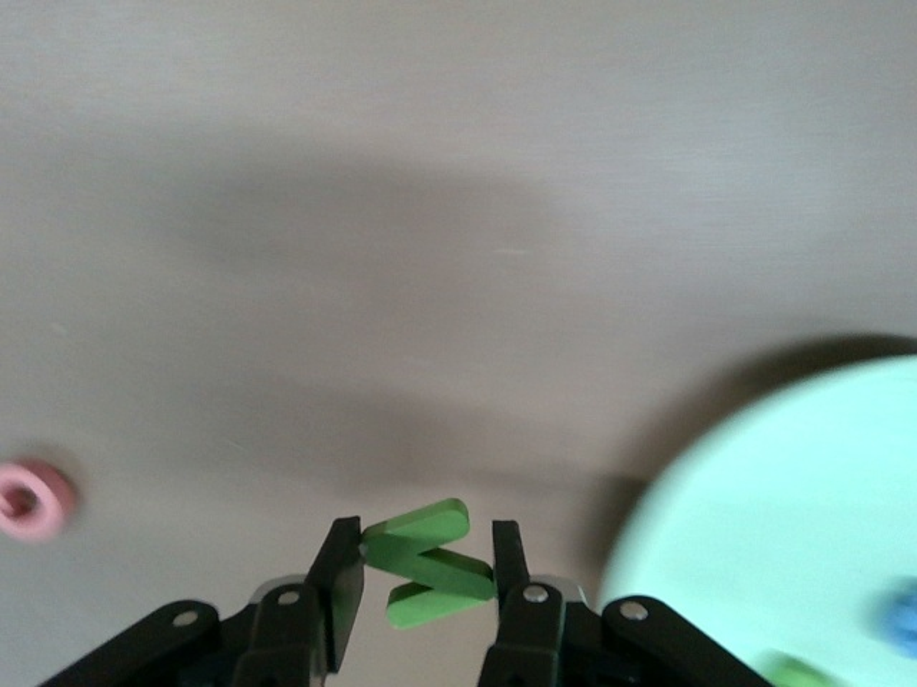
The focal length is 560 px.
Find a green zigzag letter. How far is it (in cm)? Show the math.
Location: (450, 583)
Opposite edges: (409, 512), (446, 614)
Span in the image = √((446 − 409)² + (614 − 512)²) = 109 px
Actual span ≈ 3.1 cm
Distance from the camera = focal length × actual span / span in the image = 560 × 3.1 / 109 = 15.9 cm
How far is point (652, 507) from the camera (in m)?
0.185
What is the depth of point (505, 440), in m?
0.207
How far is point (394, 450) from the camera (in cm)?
21.1
